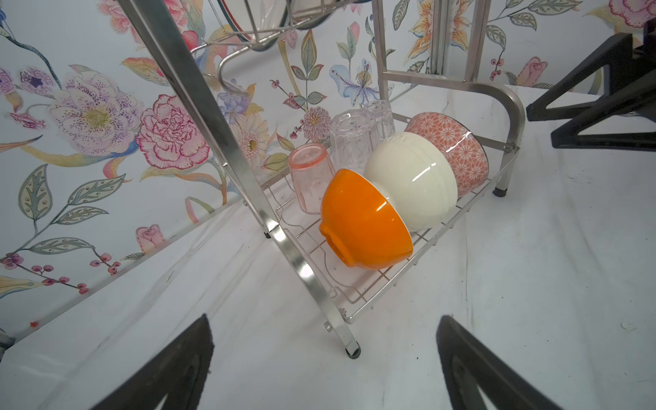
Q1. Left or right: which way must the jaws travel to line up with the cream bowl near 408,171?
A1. Hmm, right.

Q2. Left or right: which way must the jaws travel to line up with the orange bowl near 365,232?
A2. Hmm, right.

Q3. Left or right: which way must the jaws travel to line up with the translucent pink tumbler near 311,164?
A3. Hmm, left.

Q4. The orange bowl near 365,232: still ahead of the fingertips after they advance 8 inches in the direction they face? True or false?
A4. false

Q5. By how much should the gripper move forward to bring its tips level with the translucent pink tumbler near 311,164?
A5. About 0.236 metres.

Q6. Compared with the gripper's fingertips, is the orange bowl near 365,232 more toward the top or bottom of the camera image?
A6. The orange bowl near 365,232 is closer to the top edge than the gripper's fingertips.

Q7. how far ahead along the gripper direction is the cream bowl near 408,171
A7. Approx. 0.159 metres.

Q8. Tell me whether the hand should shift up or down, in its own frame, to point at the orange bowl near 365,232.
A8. The gripper should go down.

